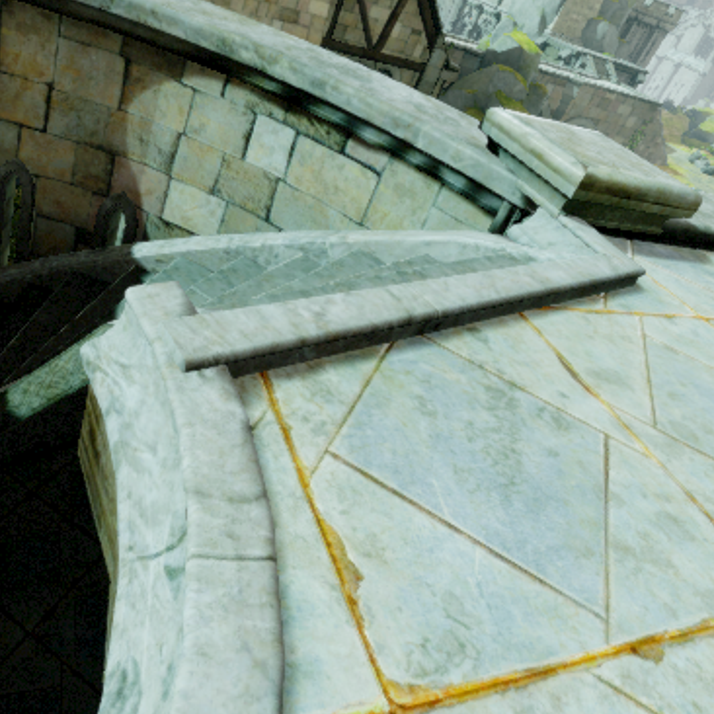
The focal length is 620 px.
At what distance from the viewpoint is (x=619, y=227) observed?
147 inches

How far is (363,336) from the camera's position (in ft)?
6.48

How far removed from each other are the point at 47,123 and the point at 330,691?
4.96 m

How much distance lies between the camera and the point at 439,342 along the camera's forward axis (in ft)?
7.26

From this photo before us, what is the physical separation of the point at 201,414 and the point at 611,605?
1037mm

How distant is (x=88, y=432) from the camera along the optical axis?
191cm

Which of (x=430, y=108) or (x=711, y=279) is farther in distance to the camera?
(x=430, y=108)

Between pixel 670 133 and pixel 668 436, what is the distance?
73356 millimetres

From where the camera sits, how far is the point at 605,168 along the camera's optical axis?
3.42 metres

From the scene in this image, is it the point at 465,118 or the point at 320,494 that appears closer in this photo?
the point at 320,494

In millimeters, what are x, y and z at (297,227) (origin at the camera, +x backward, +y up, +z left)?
(-4835, 1043, 484)

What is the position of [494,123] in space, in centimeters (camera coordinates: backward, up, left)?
(-379, 145, -84)

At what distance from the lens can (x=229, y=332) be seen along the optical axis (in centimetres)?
165

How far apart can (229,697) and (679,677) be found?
1010 mm

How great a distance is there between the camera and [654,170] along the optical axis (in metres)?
3.81

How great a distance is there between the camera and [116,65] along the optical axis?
4.41 metres

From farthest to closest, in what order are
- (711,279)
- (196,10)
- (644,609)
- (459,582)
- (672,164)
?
(672,164)
(196,10)
(711,279)
(644,609)
(459,582)

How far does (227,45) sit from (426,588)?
396cm

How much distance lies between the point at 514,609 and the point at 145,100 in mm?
4489

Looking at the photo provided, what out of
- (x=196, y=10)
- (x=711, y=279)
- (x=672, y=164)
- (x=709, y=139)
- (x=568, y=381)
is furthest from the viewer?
(x=709, y=139)

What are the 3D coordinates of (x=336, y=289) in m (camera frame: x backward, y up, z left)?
(-2.53, 0.28, 0.09)

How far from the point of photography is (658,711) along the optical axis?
1.45 meters

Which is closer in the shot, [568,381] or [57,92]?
[568,381]
